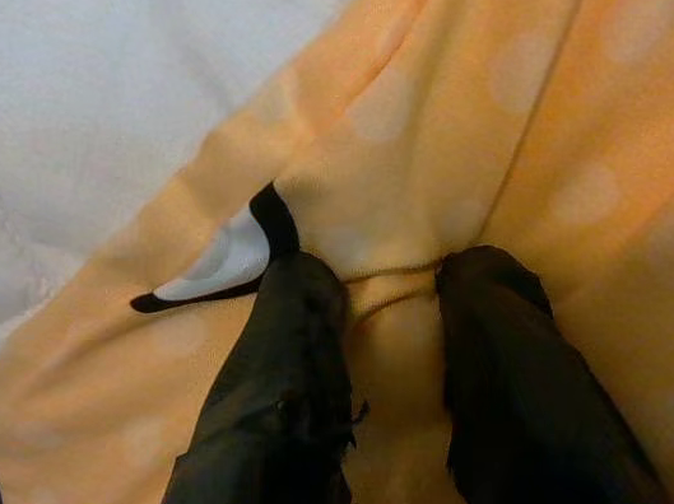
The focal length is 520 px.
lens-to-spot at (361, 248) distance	92mm
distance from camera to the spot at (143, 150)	107mm
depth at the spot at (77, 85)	107mm
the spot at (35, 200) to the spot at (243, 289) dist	54mm
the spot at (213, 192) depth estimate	100mm
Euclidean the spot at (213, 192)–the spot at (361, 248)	31mm
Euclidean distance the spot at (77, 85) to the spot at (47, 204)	27mm
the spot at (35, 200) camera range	114mm
